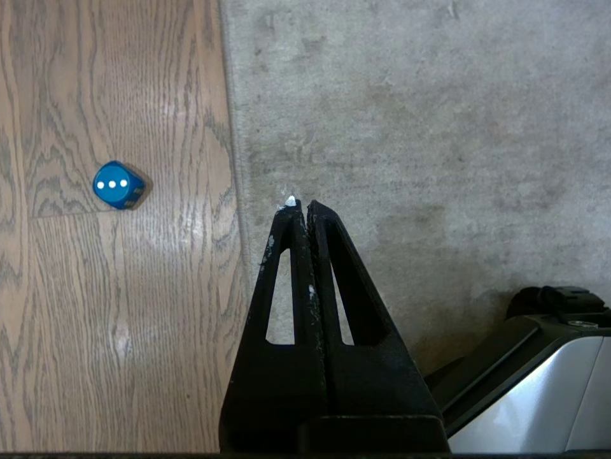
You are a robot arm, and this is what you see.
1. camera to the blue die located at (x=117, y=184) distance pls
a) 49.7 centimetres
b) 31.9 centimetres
a) 49.7 centimetres
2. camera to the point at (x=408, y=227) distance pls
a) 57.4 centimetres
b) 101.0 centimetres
a) 57.4 centimetres
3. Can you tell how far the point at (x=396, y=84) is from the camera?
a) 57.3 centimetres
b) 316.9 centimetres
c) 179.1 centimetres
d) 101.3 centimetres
a) 57.3 centimetres
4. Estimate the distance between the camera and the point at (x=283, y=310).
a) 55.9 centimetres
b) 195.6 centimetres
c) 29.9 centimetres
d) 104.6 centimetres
a) 55.9 centimetres
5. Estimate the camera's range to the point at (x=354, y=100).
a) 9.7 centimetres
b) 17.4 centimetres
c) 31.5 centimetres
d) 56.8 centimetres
d) 56.8 centimetres
